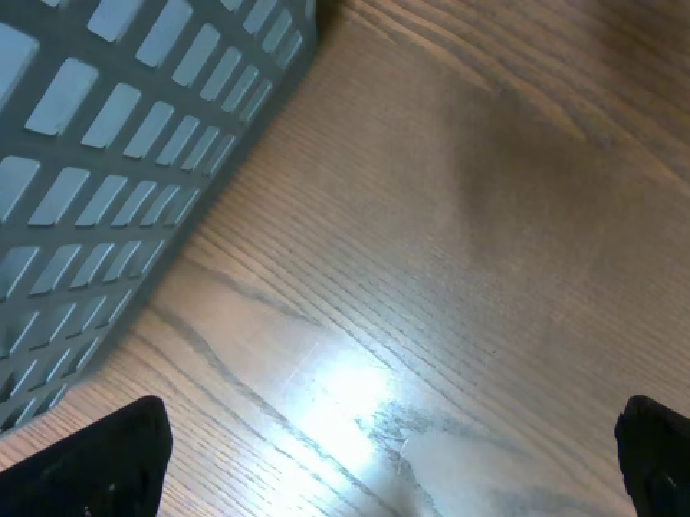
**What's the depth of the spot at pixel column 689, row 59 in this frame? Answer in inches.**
10.1 in.

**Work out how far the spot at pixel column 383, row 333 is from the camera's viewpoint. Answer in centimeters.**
30.0 cm.

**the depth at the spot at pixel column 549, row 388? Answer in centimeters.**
27.4 cm.

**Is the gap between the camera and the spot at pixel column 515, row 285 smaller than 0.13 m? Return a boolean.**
False

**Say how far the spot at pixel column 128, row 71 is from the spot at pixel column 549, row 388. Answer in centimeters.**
26.9 cm.

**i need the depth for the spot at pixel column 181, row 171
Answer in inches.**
10.0 in.

